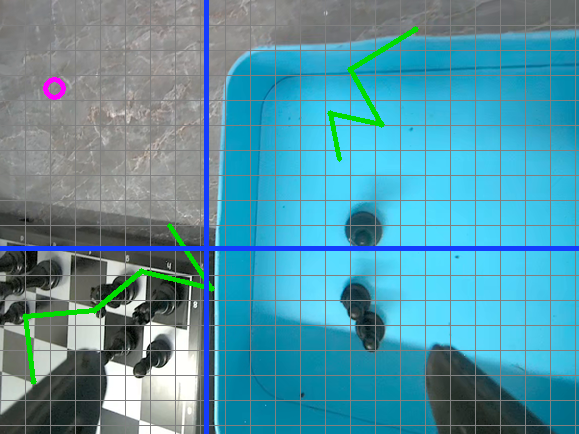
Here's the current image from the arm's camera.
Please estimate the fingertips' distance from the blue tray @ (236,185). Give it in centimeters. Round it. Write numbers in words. nine centimetres
